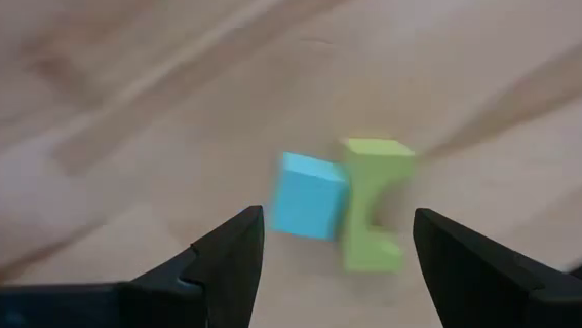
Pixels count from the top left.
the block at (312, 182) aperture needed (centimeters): 3
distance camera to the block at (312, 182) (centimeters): 15
